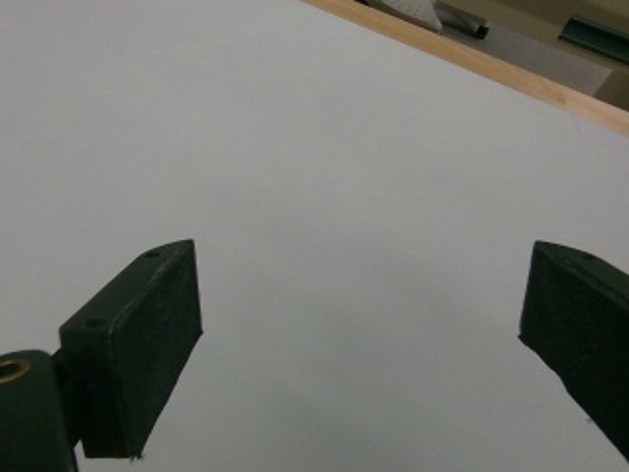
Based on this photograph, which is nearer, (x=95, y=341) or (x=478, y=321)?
(x=95, y=341)

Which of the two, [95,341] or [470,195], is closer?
[95,341]

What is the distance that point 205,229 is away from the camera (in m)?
0.19

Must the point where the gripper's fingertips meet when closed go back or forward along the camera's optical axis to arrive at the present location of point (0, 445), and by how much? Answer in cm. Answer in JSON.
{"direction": "back", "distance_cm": 6.5}

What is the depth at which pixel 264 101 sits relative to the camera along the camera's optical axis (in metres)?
0.26

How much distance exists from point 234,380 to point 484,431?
9.1 centimetres

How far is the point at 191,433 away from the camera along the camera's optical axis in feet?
0.44

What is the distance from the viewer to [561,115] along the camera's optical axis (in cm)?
31.6

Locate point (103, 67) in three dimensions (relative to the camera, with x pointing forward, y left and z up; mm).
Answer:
(247, 122, 97)

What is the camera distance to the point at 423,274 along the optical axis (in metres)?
0.19

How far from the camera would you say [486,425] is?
0.505 feet

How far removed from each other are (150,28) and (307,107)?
123 millimetres

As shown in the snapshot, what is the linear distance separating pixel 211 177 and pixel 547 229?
0.18 m

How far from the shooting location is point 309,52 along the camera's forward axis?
0.997ft

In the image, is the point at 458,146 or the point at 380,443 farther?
the point at 458,146

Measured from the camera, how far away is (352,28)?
34.2 centimetres

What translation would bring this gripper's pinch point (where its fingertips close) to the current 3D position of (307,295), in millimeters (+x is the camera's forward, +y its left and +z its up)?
(63, 14, -18)

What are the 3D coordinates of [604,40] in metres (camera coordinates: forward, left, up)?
(1.041, -0.723, 0.488)

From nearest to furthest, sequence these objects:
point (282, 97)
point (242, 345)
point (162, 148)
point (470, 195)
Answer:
point (242, 345)
point (162, 148)
point (470, 195)
point (282, 97)

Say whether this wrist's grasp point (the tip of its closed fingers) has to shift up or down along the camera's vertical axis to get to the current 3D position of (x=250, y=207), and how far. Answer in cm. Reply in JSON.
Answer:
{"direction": "up", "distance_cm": 2.0}

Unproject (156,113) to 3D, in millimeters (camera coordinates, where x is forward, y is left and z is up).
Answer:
(231, 85, 66)

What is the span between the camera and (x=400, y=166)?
241 mm

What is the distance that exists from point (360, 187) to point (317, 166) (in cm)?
2.6

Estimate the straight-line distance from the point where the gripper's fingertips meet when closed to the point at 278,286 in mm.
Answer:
70

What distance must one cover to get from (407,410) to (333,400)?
0.03 metres

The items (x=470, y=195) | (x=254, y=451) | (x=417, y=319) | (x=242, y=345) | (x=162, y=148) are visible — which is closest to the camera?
(x=254, y=451)

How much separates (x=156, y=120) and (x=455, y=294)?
0.17 meters
